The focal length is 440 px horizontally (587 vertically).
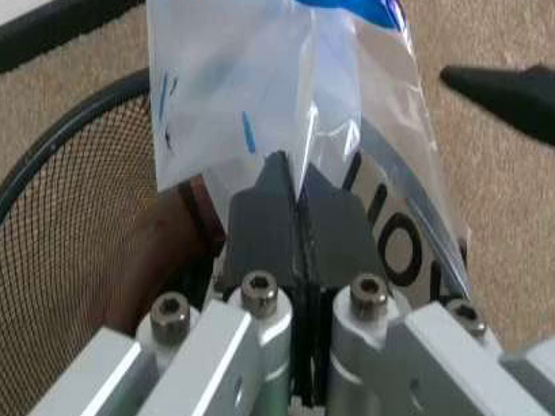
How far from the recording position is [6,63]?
0.457 metres

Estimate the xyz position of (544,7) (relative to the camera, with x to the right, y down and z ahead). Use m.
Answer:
(0.311, -0.176, 0.523)

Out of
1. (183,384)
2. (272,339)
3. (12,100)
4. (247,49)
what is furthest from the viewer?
(12,100)

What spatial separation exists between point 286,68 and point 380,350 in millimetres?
89

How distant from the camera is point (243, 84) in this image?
16.1cm

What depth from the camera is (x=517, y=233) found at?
0.473 m

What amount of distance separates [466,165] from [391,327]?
44.2 centimetres

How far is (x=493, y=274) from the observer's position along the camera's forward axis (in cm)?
46.4

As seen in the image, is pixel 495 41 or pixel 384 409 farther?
pixel 495 41

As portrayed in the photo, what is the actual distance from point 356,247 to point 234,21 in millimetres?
89

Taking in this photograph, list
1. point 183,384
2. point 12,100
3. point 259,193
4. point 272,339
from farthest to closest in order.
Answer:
1. point 12,100
2. point 259,193
3. point 272,339
4. point 183,384

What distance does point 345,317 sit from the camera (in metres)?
0.091

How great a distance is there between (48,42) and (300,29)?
41.6 centimetres

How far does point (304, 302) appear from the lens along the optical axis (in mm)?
99

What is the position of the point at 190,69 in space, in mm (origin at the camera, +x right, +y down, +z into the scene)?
(-35, -42, 174)

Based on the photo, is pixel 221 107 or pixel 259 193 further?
pixel 221 107

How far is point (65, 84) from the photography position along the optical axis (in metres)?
0.472

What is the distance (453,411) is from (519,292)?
447 mm

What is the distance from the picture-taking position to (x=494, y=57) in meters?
0.509

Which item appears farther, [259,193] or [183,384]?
[259,193]

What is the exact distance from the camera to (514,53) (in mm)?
511

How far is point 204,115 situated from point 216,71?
1.4 cm

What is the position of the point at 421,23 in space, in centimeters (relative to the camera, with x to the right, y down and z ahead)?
(16.5, -16.1, 51.4)
